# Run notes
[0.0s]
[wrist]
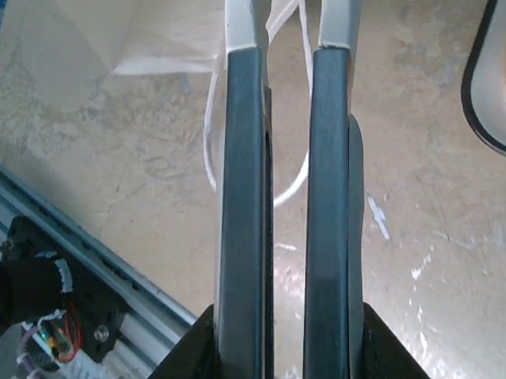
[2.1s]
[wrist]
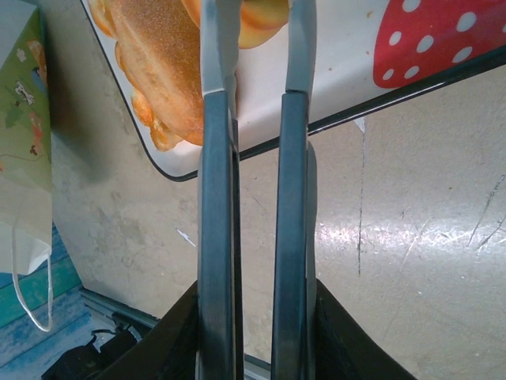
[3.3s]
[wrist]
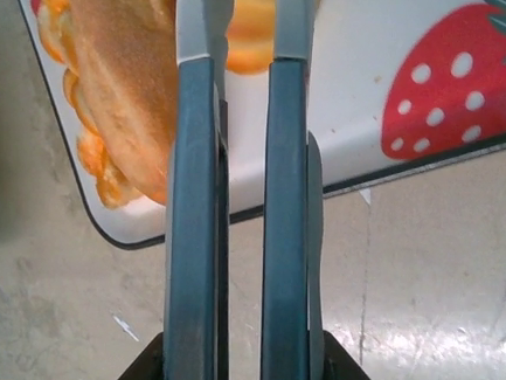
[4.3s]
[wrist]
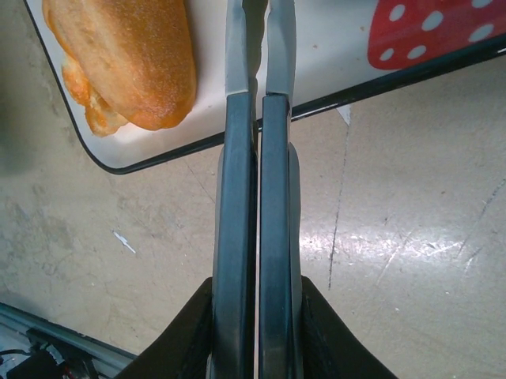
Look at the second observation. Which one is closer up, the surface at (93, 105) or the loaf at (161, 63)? loaf at (161, 63)
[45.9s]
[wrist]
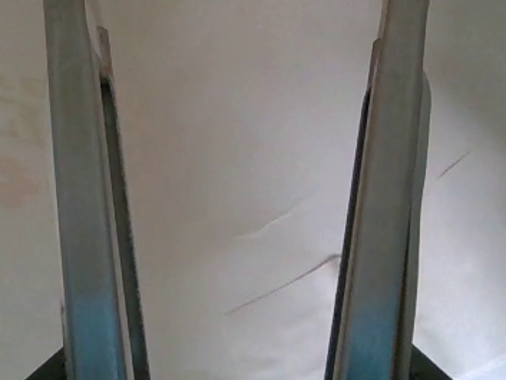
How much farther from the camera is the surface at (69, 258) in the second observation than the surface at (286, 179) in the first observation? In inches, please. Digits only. 18.1
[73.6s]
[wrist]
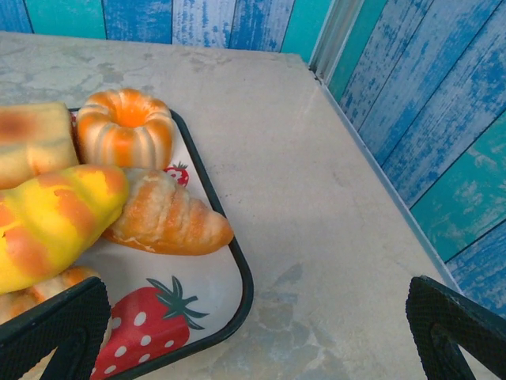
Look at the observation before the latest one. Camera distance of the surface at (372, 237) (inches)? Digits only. 3.1
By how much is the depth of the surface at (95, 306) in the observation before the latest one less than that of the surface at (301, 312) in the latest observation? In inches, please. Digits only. 7.0
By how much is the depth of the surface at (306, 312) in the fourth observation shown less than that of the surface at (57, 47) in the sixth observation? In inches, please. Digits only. 13.4
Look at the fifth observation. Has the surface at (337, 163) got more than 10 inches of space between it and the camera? no
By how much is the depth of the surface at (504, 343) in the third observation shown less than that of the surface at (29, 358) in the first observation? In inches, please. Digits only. 11.5
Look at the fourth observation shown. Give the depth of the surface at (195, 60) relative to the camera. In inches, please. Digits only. 7.3
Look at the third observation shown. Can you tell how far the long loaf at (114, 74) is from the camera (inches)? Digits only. 9.3
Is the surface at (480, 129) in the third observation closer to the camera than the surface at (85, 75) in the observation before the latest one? no
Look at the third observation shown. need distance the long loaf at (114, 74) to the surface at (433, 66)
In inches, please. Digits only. 6.0
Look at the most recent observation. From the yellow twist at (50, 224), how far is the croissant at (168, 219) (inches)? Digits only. 2.9
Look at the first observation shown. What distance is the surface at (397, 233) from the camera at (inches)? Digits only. 11.3
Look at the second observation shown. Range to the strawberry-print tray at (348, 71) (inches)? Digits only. 6.7
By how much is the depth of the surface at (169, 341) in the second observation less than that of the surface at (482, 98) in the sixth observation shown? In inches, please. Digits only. 10.2
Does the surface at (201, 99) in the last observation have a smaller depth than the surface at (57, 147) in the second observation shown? yes
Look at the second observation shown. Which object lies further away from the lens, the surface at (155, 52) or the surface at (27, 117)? surface at (27, 117)
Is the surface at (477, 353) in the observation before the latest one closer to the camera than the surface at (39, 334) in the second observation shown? yes
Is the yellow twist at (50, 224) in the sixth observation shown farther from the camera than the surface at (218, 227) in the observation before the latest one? no
